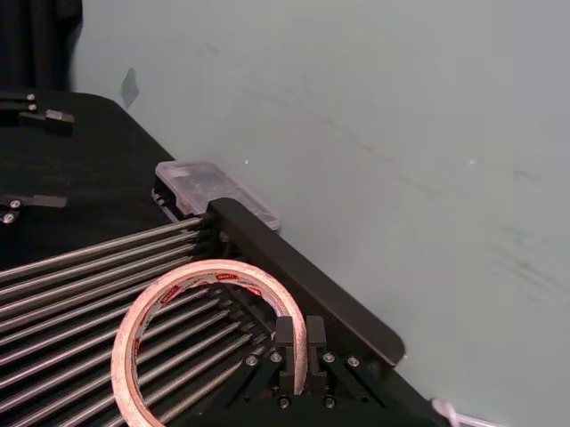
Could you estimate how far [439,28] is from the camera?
0.909ft

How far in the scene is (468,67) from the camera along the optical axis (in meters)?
0.268

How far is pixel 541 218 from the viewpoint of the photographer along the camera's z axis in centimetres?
25.2

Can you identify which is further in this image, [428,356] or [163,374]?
[428,356]

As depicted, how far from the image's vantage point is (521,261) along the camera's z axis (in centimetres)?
26.6

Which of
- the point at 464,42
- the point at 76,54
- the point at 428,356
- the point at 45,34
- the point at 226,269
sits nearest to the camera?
the point at 226,269

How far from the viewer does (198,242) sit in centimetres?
34.3

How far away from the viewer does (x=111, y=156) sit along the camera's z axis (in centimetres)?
52.4

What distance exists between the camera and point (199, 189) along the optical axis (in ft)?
1.395

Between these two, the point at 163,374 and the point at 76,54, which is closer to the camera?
the point at 163,374

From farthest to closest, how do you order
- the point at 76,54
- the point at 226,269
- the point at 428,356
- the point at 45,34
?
the point at 76,54 → the point at 45,34 → the point at 428,356 → the point at 226,269

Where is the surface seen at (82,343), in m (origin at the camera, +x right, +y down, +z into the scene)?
(-0.153, 0.094, 0.260)

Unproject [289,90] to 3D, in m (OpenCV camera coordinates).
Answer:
(0.003, -0.145, 0.395)

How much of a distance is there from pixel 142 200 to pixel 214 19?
260 millimetres

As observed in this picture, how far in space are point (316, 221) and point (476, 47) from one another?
22.2cm

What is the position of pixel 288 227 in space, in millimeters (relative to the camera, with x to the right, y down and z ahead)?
(1, 11, 435)

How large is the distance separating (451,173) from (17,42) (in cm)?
87.3

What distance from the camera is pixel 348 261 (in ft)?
1.245

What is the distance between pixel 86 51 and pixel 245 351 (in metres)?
0.789

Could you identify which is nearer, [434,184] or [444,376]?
[434,184]

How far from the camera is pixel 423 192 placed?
0.309m

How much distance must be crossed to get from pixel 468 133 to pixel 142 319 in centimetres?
26.6

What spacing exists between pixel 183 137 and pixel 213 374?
39.8 cm
